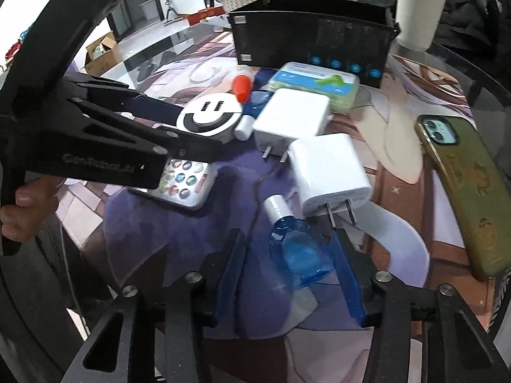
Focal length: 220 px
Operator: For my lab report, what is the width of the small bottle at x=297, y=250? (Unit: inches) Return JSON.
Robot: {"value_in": 1.0}
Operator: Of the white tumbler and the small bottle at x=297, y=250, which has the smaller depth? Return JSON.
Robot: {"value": "small bottle"}
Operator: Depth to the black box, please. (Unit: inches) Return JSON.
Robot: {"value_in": 7.5}
